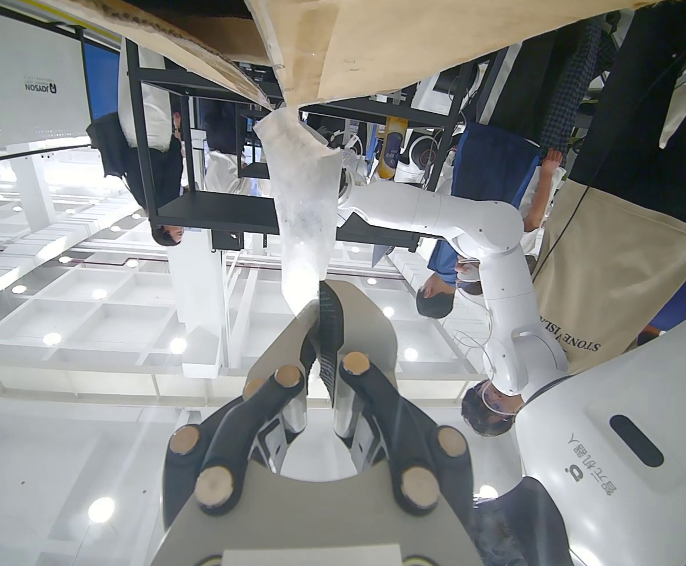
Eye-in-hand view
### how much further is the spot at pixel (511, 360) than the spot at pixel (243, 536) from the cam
roughly 47.8 cm

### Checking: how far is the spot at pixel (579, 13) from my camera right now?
roughly 8.2 cm

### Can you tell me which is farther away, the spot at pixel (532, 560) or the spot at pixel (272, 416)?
the spot at pixel (532, 560)

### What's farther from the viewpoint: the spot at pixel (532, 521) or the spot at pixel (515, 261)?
the spot at pixel (515, 261)

